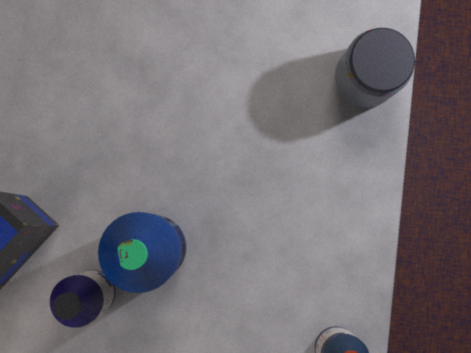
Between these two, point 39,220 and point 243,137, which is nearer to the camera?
point 39,220

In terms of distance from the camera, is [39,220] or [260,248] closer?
[39,220]

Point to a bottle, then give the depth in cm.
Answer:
(82, 298), 96.6 cm

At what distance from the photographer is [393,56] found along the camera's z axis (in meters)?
1.04

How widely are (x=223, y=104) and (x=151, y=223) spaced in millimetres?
309

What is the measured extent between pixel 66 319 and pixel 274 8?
0.52m

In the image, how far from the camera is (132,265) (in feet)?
2.73

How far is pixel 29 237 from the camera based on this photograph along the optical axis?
1018 mm

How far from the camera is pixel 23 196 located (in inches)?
43.75

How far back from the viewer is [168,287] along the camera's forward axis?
3.741 feet

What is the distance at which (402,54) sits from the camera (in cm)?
104.4

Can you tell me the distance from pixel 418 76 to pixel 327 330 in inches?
41.78

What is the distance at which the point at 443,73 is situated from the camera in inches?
79.89

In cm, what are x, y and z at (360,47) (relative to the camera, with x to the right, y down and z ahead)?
(15.5, -16.1, 104.3)

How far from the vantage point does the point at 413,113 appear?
2022 millimetres

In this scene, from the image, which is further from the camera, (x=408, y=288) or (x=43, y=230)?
(x=408, y=288)

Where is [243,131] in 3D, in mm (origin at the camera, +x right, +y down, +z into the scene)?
(11, -62, 1156)

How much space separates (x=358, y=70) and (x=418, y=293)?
3.533 feet
